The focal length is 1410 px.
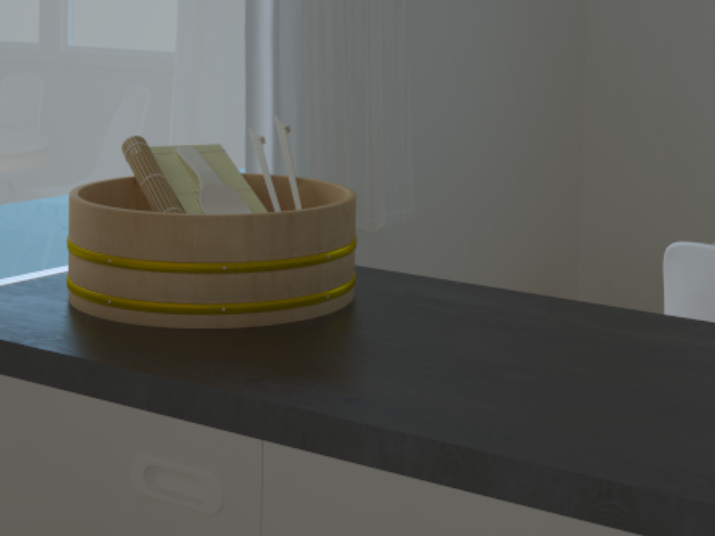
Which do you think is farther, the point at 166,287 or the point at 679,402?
the point at 166,287

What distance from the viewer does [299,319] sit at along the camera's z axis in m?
1.78

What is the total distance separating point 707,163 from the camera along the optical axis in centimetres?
531

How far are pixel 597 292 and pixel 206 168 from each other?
3846 millimetres

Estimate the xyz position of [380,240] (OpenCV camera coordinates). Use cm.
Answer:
(7, -9, 452)

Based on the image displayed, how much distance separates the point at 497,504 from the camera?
1314mm

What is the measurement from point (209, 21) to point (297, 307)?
2.23 m

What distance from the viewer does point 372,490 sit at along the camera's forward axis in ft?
4.57

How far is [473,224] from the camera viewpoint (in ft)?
16.3

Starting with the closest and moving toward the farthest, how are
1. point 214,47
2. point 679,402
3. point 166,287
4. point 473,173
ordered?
point 679,402
point 166,287
point 214,47
point 473,173

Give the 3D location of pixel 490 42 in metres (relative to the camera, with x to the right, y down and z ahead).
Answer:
(0.47, -0.79, 4.92)

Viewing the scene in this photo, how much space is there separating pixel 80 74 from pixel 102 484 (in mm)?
2062

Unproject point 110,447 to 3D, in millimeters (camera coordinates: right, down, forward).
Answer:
(-266, 191, 1597)

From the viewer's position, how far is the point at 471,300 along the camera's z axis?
190 cm

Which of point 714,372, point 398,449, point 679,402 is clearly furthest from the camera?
point 714,372

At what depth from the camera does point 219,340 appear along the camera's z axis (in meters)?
1.68

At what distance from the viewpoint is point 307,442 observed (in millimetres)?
1433

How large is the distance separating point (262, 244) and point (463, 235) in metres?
3.24

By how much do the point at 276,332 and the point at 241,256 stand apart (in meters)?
0.10

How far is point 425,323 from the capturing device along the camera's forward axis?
1779mm

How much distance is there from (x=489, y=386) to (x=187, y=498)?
339 mm

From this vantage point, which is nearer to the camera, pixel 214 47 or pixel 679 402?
pixel 679 402

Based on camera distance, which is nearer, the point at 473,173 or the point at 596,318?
the point at 596,318
